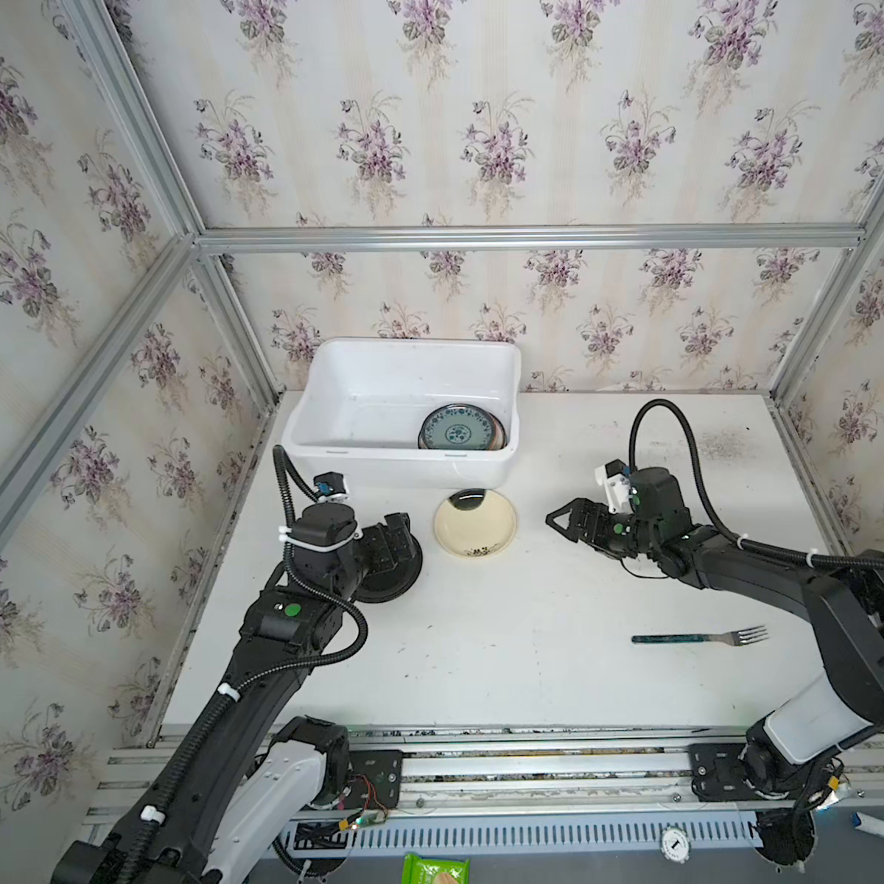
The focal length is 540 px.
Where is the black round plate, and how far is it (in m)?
(399, 574), 0.934 m
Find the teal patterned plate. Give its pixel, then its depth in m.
(453, 426), 1.116 m
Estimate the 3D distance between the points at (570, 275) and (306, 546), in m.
0.774
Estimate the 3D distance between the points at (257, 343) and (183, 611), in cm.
55.3
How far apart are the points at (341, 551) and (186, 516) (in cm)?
53.8
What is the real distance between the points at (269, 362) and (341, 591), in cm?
77.3
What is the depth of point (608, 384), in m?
1.279
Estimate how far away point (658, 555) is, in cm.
71.0
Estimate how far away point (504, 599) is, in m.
0.927
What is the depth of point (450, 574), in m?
0.952
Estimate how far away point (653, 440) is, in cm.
116.6
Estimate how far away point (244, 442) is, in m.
1.178
